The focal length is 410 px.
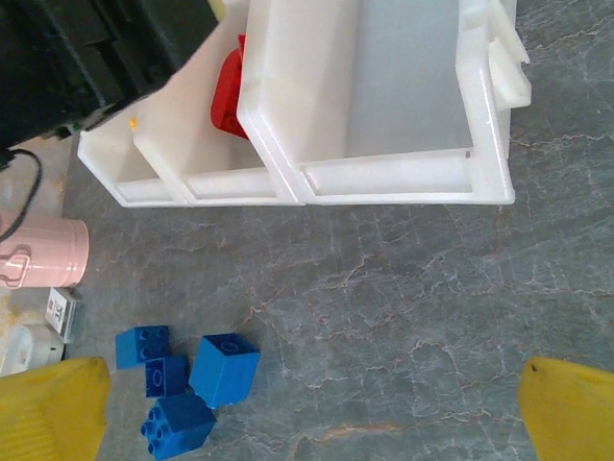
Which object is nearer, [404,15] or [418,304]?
[418,304]

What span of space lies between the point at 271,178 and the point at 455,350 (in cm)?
14.0

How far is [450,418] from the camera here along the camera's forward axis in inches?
8.09

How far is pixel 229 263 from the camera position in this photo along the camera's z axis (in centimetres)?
33.5

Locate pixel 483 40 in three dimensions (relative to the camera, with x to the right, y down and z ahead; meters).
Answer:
(0.061, -0.066, 0.139)

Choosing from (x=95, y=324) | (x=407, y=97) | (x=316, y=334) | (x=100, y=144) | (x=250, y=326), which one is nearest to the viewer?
(x=407, y=97)

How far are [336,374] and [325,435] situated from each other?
38 mm

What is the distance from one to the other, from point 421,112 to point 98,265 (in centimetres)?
43.4

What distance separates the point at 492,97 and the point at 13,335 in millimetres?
653

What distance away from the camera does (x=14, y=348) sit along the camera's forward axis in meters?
0.556

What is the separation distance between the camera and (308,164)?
22.7 centimetres

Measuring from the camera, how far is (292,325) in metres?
0.283

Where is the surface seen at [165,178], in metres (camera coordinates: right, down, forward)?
(-0.110, -0.040, 0.318)

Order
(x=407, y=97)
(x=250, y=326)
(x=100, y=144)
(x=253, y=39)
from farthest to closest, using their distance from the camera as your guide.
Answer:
1. (x=100, y=144)
2. (x=250, y=326)
3. (x=407, y=97)
4. (x=253, y=39)

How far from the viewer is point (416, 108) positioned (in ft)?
0.777

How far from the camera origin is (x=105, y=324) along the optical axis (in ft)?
1.540

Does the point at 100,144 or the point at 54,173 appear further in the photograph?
the point at 54,173

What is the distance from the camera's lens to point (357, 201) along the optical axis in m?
0.222

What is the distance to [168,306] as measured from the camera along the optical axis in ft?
1.272

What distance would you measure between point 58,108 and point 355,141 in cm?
16.4

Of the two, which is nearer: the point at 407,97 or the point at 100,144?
the point at 407,97

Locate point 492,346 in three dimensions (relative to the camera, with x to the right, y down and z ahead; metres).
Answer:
(0.090, 0.057, 0.197)

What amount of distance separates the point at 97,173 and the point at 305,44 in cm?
25.5
